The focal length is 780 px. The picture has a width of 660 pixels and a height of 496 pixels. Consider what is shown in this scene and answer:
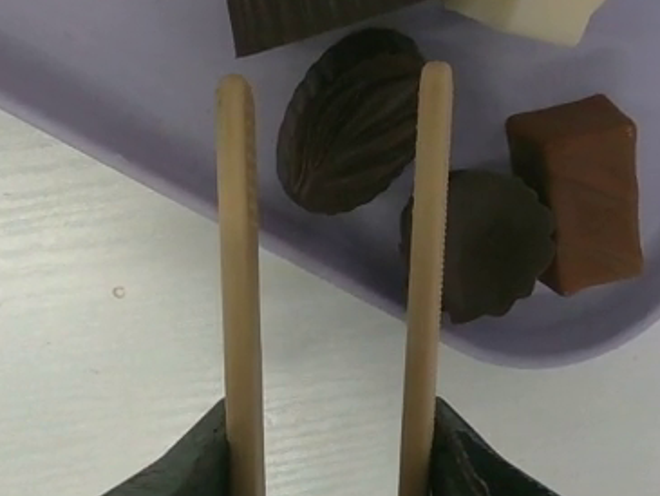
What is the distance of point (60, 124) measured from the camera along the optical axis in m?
0.135

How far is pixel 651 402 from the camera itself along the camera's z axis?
0.616ft

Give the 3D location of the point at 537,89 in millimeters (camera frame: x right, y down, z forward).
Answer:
(40, -30, 154)

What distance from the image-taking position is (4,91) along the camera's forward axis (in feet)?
0.435

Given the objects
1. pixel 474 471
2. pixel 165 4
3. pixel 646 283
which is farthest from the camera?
pixel 646 283

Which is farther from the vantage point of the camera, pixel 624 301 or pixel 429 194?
pixel 624 301

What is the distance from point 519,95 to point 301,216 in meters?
0.048

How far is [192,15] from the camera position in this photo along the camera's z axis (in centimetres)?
14.1

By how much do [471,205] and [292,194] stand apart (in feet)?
0.106

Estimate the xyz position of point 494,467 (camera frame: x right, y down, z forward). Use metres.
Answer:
(0.022, 0.029, 0.102)

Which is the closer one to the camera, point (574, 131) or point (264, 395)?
point (574, 131)

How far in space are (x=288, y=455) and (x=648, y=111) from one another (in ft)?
0.354

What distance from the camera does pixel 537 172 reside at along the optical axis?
0.489 ft

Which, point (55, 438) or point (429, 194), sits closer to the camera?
point (429, 194)

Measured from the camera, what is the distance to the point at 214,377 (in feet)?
0.561

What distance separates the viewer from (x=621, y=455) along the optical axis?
7.58 inches

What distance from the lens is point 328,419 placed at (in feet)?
0.586

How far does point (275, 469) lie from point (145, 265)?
0.193 ft

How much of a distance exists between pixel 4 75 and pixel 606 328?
0.421 ft

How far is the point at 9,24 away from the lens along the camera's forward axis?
0.454 ft

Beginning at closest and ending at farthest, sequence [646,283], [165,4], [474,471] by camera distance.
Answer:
[474,471] → [165,4] → [646,283]

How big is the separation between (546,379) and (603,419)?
0.020 metres

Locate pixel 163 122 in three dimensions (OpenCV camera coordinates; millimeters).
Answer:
(-31, -23, 148)
